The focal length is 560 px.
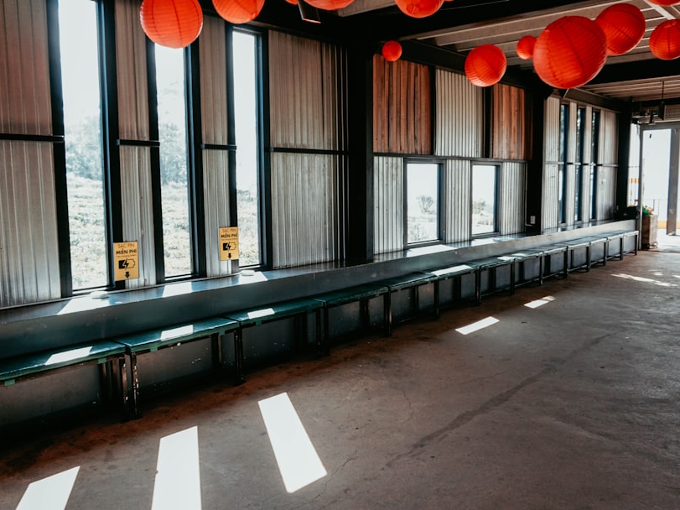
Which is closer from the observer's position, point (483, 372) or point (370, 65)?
point (483, 372)

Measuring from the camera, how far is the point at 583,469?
363 cm

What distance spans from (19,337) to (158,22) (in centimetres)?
256

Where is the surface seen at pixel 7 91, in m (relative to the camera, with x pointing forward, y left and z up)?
(4.37, 2.61, 1.28)

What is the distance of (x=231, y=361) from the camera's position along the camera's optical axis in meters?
5.59

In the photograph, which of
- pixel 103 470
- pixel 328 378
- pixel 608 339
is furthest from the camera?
pixel 608 339

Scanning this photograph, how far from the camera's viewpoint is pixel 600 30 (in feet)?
11.1

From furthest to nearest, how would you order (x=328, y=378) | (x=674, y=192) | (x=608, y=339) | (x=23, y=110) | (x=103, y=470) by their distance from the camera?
(x=674, y=192), (x=608, y=339), (x=328, y=378), (x=23, y=110), (x=103, y=470)

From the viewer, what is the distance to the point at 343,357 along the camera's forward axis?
19.6 ft

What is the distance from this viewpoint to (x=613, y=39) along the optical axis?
157 inches

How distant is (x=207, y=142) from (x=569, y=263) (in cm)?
861

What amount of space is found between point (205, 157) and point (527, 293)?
618 centimetres

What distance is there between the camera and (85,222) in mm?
4957

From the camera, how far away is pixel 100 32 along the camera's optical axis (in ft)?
16.2

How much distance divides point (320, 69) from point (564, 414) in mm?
4743

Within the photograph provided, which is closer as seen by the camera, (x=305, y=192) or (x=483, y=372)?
(x=483, y=372)

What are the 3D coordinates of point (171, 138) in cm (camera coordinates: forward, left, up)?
(551, 166, 114)

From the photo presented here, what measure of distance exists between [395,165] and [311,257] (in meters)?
2.01

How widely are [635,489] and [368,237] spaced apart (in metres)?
4.53

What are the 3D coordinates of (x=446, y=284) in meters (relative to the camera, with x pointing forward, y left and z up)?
(8.60, -1.61, -0.45)

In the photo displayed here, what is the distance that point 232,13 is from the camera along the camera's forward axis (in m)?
3.33

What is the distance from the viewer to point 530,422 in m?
4.34

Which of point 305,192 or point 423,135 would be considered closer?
point 305,192
